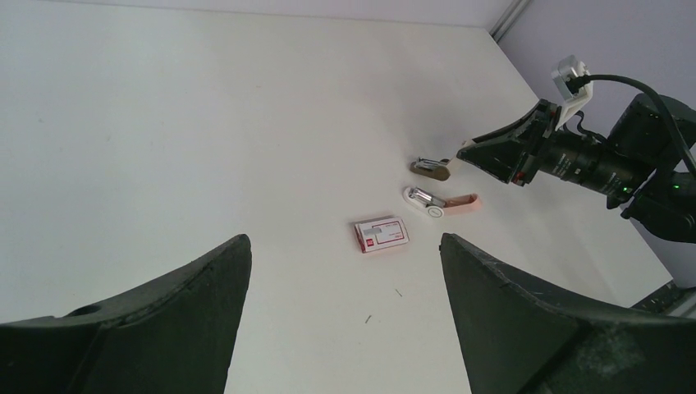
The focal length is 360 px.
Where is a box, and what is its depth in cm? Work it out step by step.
Position in the image: (380, 233)
Opposite edges: (378, 219), (384, 247)
Size in the image = sqrt((384 - 378)^2 + (247 - 219)^2) = 29 px
Actual size ≈ 3.9 cm
Depth = focal length * actual size / size in the image = 360 * 3.9 / 29 = 48.4 cm
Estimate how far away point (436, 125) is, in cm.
64.7
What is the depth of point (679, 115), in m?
0.36
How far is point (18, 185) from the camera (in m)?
0.36
